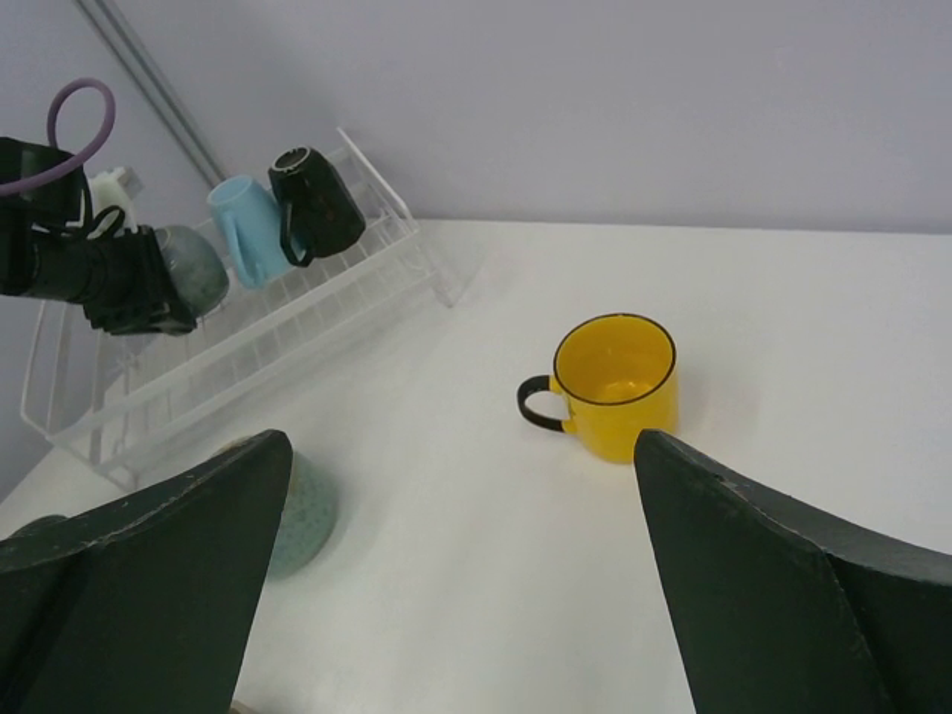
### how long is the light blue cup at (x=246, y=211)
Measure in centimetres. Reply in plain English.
Maybe 12.5 centimetres.

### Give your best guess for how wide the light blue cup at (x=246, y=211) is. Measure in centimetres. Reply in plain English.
I'd say 6.5 centimetres.

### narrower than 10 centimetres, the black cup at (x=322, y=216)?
Yes.

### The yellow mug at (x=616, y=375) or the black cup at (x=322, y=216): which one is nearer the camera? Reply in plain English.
The yellow mug, it seems.

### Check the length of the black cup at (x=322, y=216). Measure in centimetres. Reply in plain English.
It comes to about 12.5 centimetres.

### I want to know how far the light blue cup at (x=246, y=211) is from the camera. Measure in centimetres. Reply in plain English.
Roughly 66.0 centimetres.

